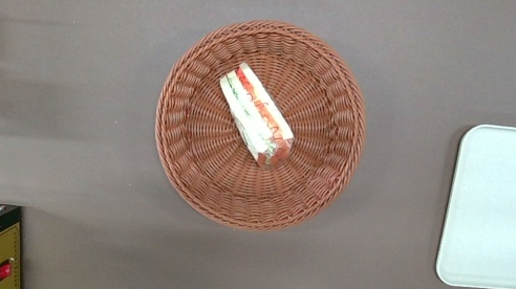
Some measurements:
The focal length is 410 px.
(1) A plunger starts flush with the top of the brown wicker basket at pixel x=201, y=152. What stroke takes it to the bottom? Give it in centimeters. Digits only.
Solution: 4.8
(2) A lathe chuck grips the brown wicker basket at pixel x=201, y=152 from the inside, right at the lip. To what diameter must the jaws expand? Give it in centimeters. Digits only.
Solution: 27.4
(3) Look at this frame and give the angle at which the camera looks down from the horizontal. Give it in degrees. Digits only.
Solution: 84
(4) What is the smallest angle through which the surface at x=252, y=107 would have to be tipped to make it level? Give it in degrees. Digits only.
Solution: 42
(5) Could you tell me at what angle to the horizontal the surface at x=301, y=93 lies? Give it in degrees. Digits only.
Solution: 2
